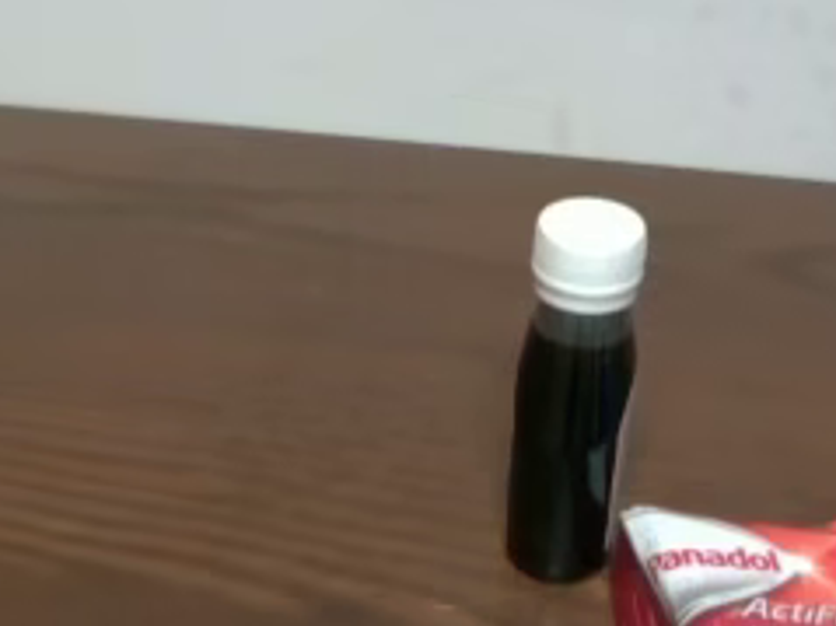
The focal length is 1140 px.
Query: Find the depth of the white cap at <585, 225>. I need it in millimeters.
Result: Roughly 302 mm.
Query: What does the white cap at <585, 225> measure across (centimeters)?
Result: Roughly 2.9 cm.
